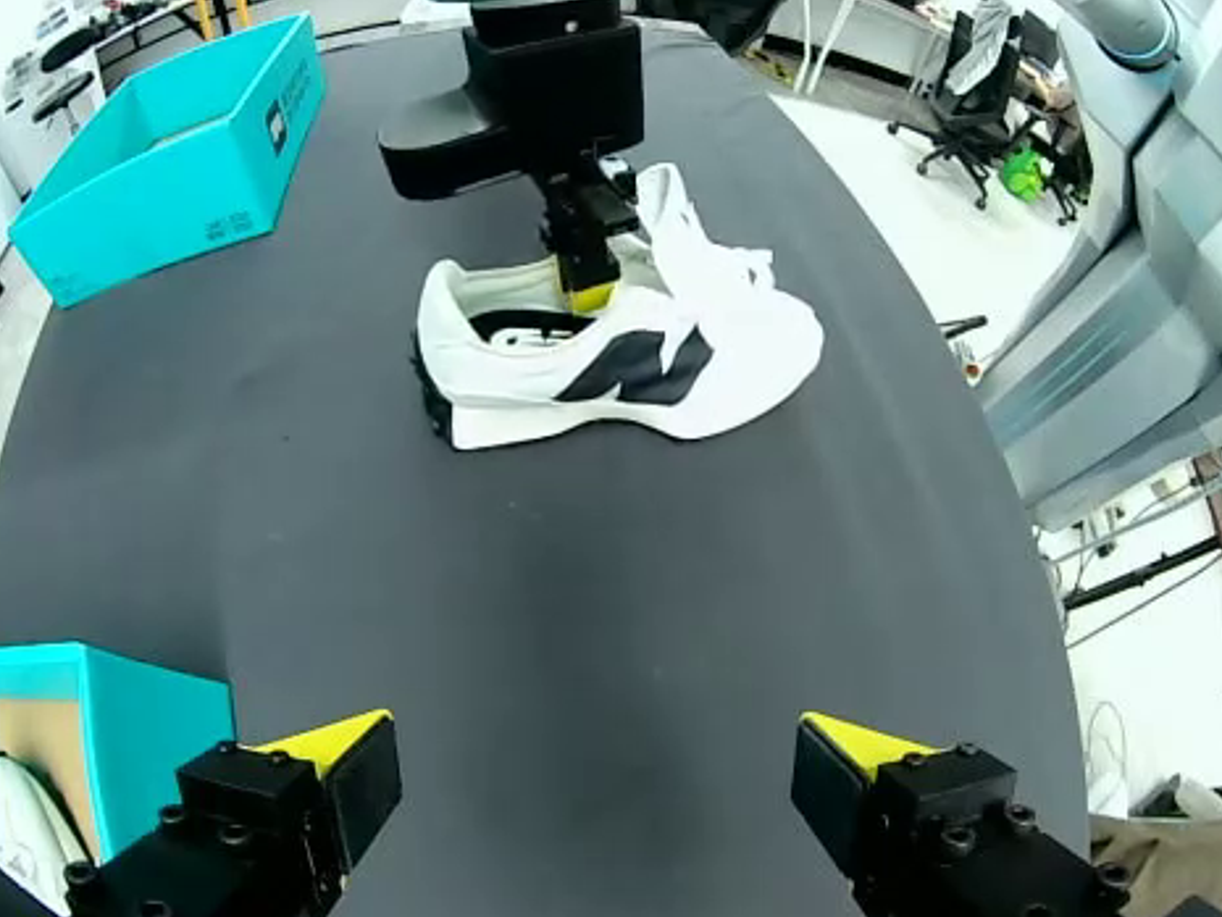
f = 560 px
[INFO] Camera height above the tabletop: 331 mm
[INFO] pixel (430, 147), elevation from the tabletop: 210 mm
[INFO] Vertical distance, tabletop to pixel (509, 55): 247 mm
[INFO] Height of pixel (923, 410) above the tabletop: 0 mm
